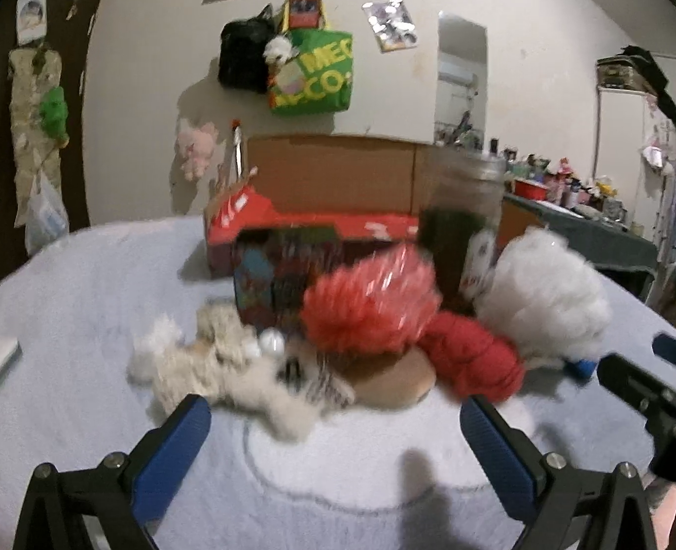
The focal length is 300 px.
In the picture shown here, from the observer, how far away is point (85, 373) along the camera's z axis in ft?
0.45

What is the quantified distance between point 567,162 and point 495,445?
6.721 feet

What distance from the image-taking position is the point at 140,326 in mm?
189

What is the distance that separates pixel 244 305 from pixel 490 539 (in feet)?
0.59

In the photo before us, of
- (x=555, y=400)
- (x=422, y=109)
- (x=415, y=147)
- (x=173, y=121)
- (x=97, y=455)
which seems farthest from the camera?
(x=422, y=109)

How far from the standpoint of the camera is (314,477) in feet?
0.34

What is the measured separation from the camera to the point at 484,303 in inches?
6.77

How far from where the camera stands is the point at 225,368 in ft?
0.45

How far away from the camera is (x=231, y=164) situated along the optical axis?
122.1 cm

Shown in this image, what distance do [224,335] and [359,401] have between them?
7.8cm

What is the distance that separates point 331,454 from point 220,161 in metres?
1.36

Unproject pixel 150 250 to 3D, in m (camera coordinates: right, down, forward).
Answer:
(-0.242, -0.038, 0.337)

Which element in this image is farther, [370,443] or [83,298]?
[83,298]

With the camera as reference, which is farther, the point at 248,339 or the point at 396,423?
the point at 248,339

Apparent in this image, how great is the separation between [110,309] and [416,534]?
27.2 cm

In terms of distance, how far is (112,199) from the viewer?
3.879 ft

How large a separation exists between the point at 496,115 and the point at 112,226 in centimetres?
167.6

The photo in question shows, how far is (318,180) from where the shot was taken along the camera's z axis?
487 millimetres

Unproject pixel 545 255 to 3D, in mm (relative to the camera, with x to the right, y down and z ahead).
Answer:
(124, -15, 152)

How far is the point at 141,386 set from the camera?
0.14 meters

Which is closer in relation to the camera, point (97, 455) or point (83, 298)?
point (97, 455)

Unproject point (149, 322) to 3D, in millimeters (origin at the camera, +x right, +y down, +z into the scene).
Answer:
(-143, 32, 195)

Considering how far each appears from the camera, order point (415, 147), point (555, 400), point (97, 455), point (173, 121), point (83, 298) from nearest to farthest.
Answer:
point (97, 455)
point (555, 400)
point (83, 298)
point (415, 147)
point (173, 121)
